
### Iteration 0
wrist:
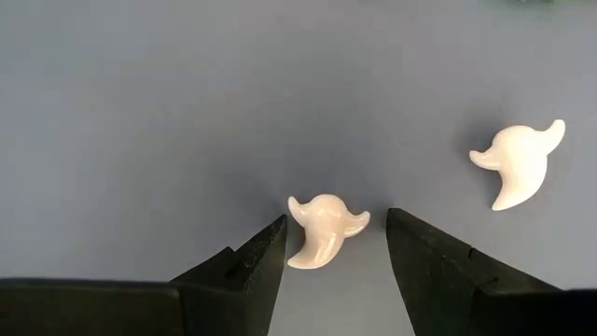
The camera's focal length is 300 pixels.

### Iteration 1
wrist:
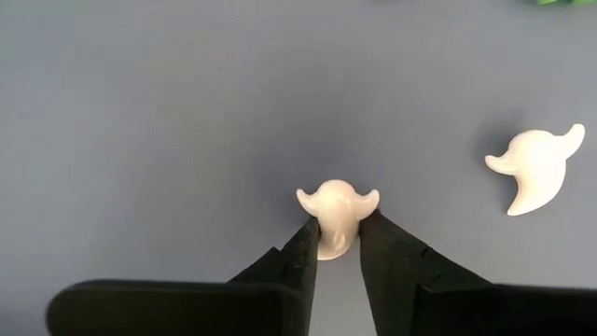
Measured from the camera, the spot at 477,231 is 10.9 centimeters away.

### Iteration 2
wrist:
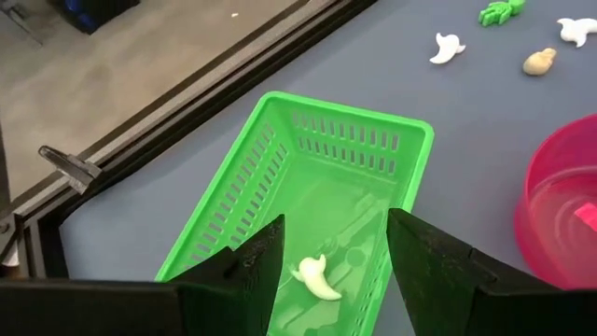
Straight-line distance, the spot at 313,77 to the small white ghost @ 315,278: 18.5 centimeters.

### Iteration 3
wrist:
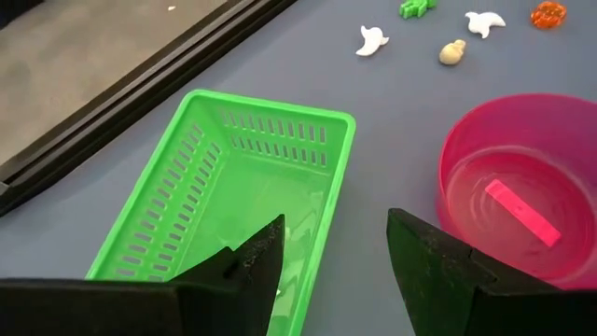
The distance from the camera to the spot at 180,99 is 27.7 centimeters.
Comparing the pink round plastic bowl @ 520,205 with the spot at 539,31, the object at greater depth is the spot at 539,31.
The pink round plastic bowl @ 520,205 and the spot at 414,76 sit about 12.6 centimeters from each other.
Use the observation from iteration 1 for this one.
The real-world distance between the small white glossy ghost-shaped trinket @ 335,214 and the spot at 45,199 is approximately 9.7 centimeters.
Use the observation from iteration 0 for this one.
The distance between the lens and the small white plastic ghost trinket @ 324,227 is 10.4 centimeters.
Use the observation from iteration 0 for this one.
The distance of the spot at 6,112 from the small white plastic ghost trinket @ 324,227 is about 10.4 centimeters.
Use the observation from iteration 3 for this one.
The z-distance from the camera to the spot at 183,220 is 20.8 centimeters.
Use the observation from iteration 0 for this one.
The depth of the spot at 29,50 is 8.5 centimeters.
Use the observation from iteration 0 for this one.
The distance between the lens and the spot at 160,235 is 10.5 centimeters.
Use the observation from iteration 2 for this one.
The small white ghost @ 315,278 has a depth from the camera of 18.5 centimeters.
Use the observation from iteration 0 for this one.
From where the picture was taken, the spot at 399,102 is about 9.6 centimeters away.
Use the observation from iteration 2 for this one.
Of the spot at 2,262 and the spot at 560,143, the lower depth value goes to the spot at 560,143.
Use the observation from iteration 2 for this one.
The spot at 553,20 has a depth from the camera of 25.1 centimeters.
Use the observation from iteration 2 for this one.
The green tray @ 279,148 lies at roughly 23.0 centimeters from the camera.
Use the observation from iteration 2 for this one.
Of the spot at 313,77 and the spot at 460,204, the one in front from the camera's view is the spot at 460,204.
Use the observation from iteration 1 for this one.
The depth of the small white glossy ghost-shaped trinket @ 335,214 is 10.2 centimeters.
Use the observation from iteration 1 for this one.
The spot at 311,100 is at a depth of 9.3 centimeters.
